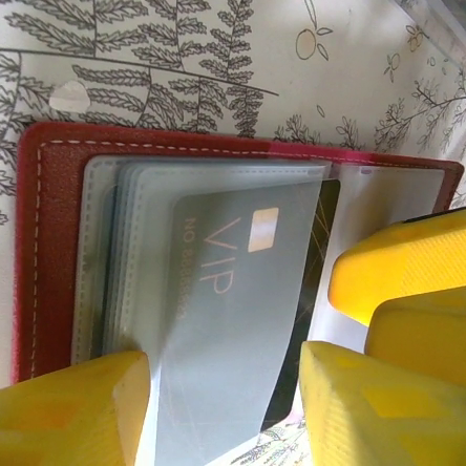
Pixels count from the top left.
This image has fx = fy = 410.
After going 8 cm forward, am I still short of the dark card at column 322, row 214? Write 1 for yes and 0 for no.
0
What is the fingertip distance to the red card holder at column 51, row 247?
4.6 cm
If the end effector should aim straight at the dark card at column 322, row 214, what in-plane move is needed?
3.4 cm right, 1.3 cm up
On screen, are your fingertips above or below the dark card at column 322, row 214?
below
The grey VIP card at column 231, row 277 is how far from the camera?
11.0 cm
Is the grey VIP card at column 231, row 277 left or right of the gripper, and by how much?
0.3 cm right
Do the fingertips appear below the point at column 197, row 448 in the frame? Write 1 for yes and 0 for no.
0
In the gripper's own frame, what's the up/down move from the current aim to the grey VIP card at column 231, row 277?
0.9 cm up
